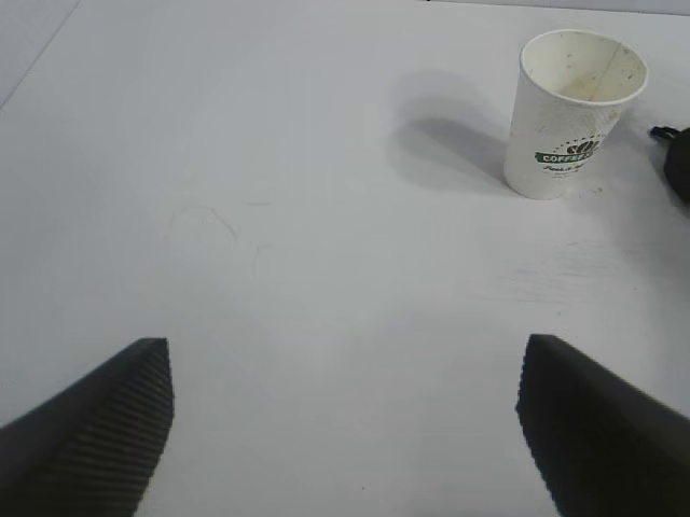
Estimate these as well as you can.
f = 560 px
- Estimate how far from the lens pixel (194, 375) is. Give it in inches. Answer in a sentence.
- The z-distance from the camera to pixel (194, 375) is 15.1 inches.
- What depth does the camera see pixel (411, 294) at in inches? Answer in a sentence.
- The image puts pixel (411, 294) at a depth of 16.6 inches.
- Which is the far one, pixel (611, 198) or pixel (608, 320)? Answer in a sentence.
- Given pixel (611, 198) and pixel (608, 320), the farther one from the lens is pixel (611, 198).
- How far does pixel (389, 155) lie from the point of view of this shot in inches? Answer in a sentence.
- From the lens, pixel (389, 155) is about 20.0 inches away.
- How far from the camera would you say pixel (340, 223) is in inches? Answer in a sentence.
- Seen from the camera, pixel (340, 223) lies at a depth of 18.2 inches.
- What depth does the camera see pixel (92, 474) at in inches? Answer in a sentence.
- Along the camera's viewing axis, pixel (92, 474) is 3.5 inches out.
